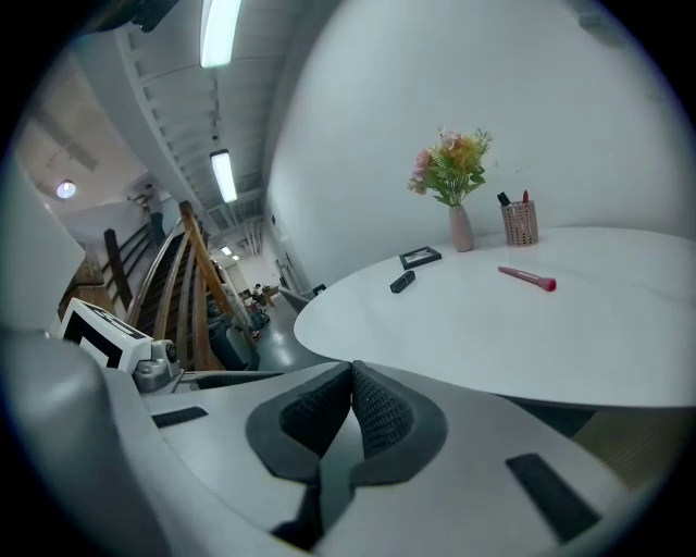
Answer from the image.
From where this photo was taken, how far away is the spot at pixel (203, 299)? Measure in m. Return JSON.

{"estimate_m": 1.55}

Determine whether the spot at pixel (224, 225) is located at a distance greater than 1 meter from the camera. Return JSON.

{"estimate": true}

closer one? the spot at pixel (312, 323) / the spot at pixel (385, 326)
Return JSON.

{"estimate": "spot at pixel (385, 326)"}

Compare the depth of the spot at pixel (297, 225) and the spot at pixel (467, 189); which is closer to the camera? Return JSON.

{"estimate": "spot at pixel (467, 189)"}

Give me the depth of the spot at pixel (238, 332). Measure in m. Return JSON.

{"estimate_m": 1.68}

